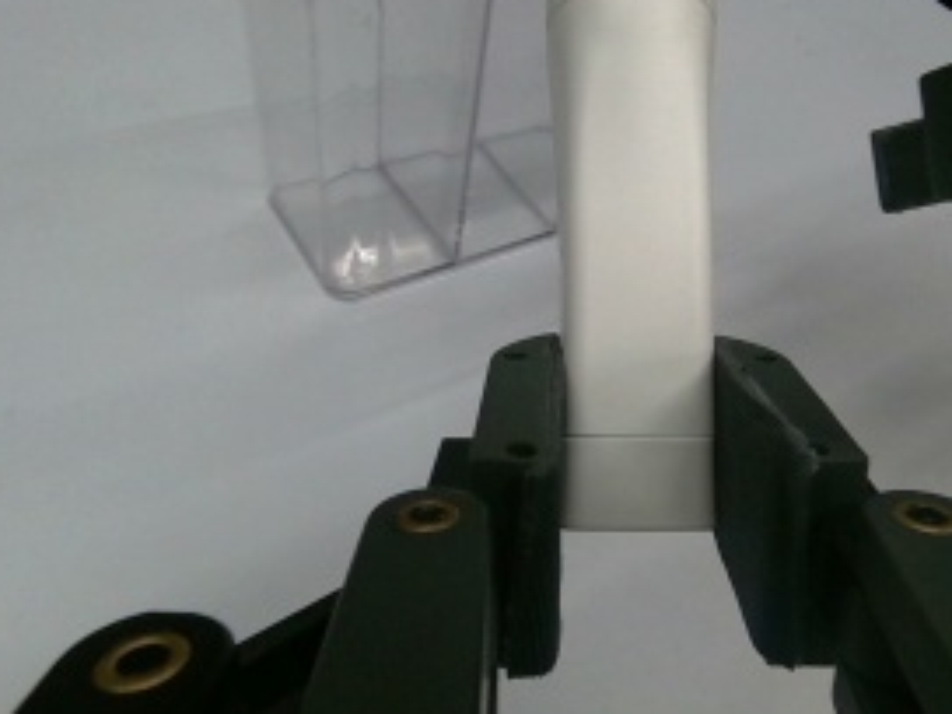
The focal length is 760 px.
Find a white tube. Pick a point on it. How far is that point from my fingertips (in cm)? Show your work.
Where the fingertips would meet: pixel (646, 446), depth ≈ 11.4 cm
White tube: pixel (635, 253), depth ≈ 9.1 cm
Forward = object depth - fingertip depth = 9.1 - 11.4 = -2.3 cm
Right of the fingertips ≈ -0.3 cm
Down from the fingertips ≈ -2.4 cm
Straight-line distance = sqrt(forward^2 + right^2 + down^2) = sqrt((-2.3)^2 + (-0.3)^2 + (-2.4)^2) = 3.3 cm
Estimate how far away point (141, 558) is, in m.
0.178
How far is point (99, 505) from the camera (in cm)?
18.4
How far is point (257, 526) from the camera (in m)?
0.189
